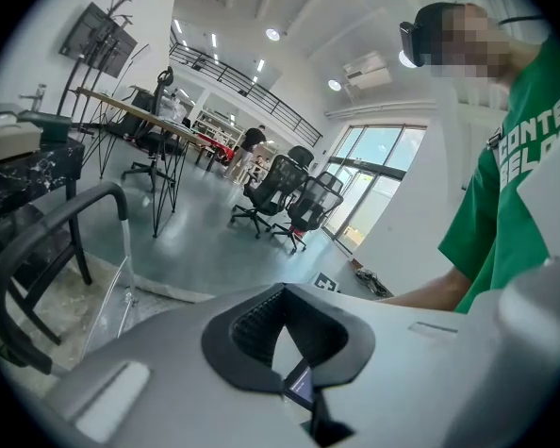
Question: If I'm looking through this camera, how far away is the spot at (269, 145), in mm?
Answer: 7021 millimeters

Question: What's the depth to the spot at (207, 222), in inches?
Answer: 56.5 inches

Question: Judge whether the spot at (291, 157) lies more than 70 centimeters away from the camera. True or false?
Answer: True

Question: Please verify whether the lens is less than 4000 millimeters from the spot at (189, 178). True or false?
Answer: True

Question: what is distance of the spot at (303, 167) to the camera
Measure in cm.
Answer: 152.6 centimeters

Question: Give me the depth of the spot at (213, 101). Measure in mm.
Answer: 4355 millimeters

